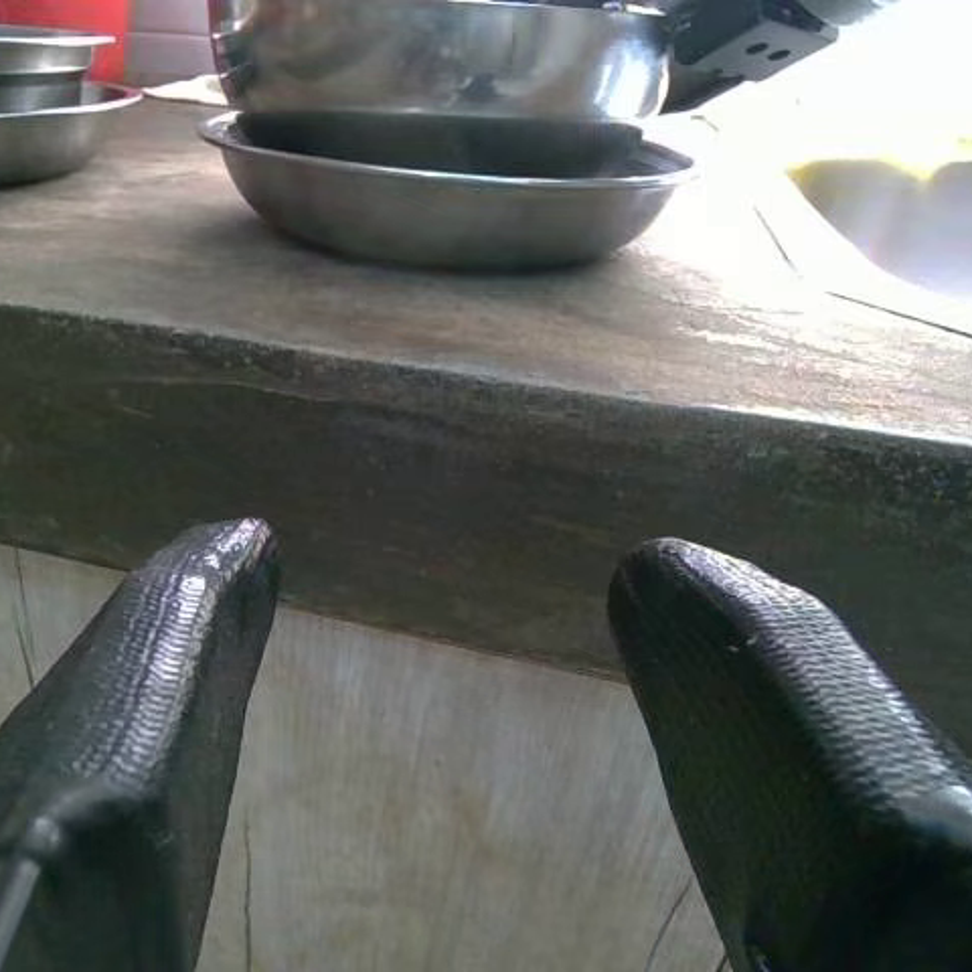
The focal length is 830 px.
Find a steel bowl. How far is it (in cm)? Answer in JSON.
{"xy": [420, 217], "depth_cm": 22.3}
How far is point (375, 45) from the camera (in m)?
0.213
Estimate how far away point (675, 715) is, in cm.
8.5
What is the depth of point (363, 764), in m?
0.290
